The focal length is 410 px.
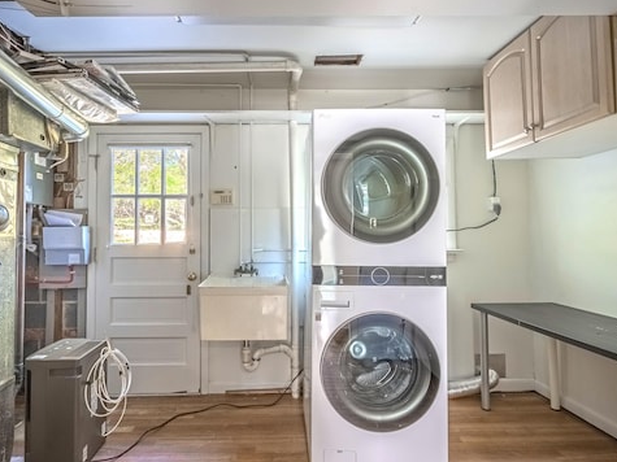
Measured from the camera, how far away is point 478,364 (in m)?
3.30

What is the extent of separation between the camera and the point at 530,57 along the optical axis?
2322mm

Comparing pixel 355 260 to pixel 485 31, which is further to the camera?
pixel 485 31

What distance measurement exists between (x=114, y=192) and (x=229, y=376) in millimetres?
1711

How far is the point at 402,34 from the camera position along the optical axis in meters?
2.46

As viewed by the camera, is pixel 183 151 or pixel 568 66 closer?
pixel 568 66

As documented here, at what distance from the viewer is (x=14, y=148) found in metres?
1.97

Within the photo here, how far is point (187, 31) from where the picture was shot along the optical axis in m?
2.28

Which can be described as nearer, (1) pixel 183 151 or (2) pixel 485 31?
(2) pixel 485 31

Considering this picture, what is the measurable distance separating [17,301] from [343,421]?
2.14 metres

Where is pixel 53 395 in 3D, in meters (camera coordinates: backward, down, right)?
(-1.99, 0.84, -1.30)

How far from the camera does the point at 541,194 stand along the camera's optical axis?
327 centimetres

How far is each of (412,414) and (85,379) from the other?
67.3 inches

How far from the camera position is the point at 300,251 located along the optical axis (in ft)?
10.2

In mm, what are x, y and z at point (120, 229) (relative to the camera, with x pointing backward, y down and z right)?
(-3103, -16, -1498)

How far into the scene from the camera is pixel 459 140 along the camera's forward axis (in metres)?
3.34

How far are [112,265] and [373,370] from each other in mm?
2136

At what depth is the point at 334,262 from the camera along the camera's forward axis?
2097 millimetres

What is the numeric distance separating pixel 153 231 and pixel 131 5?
1998 mm

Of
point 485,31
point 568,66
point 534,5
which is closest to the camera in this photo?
point 534,5

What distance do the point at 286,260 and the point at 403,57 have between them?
1676mm

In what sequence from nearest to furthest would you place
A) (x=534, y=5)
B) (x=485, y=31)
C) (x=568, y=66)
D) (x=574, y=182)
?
(x=534, y=5), (x=568, y=66), (x=485, y=31), (x=574, y=182)

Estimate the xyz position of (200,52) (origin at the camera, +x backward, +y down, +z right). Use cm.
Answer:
(-255, -116, -70)
